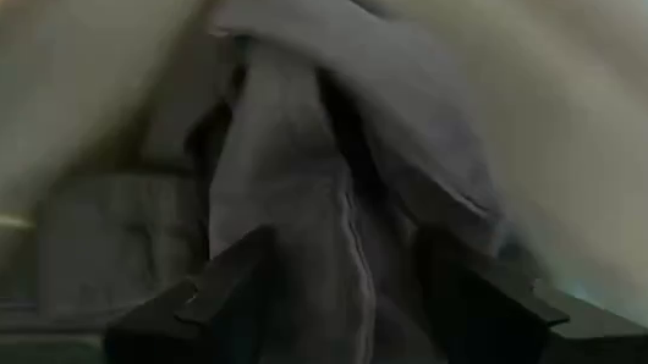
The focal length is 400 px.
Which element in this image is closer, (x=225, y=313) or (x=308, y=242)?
(x=225, y=313)

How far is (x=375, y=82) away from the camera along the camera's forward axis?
10.3 centimetres

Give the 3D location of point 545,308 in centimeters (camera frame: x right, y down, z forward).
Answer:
(3.6, 2.0, 6.4)

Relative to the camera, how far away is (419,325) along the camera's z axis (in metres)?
0.107

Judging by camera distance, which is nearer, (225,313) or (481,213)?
(225,313)

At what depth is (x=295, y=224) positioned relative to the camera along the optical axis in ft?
0.345

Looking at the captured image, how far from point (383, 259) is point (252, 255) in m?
0.040

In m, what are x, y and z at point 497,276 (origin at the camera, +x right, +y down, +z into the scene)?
(0.033, 0.018, 0.076)

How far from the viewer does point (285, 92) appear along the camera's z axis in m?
0.105

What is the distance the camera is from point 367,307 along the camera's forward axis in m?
0.099

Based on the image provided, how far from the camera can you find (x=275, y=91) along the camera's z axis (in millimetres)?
105

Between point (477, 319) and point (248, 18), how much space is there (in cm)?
9.1

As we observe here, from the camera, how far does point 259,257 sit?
0.087 metres

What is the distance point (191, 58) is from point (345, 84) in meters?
0.055

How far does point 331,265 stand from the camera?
101 mm

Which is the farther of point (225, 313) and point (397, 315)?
point (397, 315)

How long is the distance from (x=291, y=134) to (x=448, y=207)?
0.046 m

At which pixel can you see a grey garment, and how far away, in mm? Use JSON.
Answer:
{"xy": [335, 175], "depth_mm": 106}
